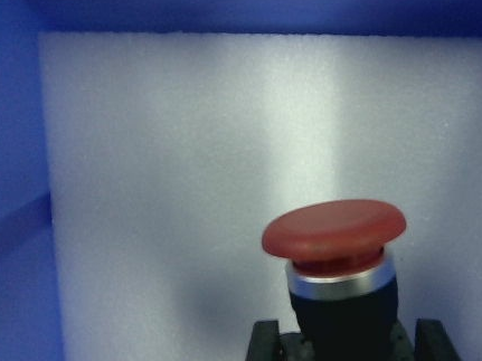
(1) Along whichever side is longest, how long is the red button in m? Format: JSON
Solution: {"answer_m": 0.041}
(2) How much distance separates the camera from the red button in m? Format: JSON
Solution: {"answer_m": 0.141}
